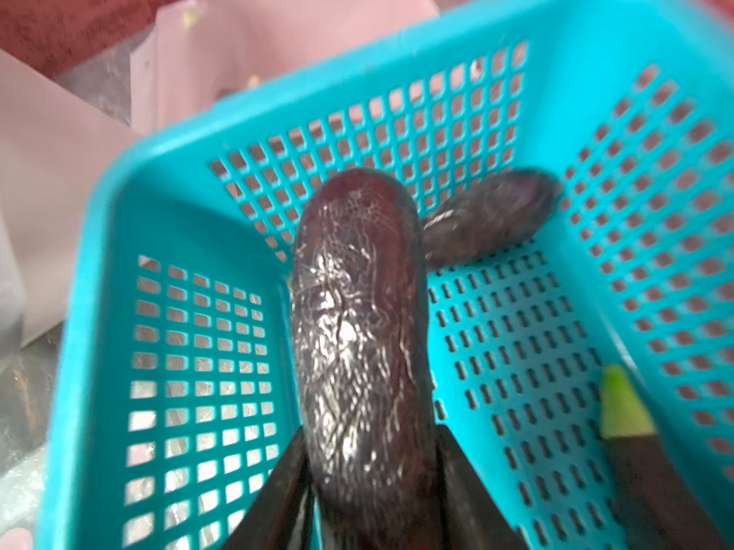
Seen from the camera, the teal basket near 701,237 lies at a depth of 12.5 cm.
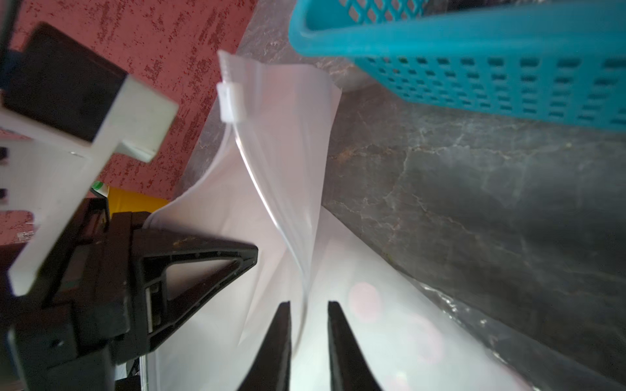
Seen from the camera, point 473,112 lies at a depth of 15.8 cm.
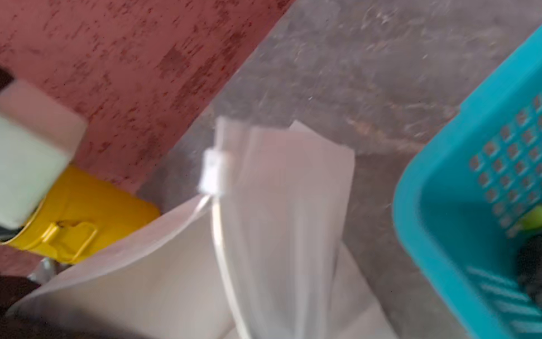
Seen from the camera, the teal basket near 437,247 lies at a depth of 15.2 cm.
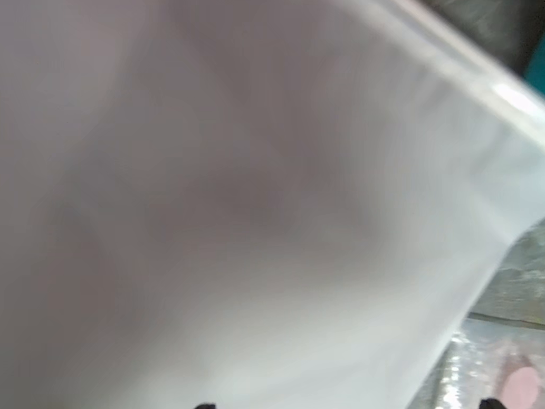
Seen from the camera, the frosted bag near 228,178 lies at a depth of 12.6 cm.
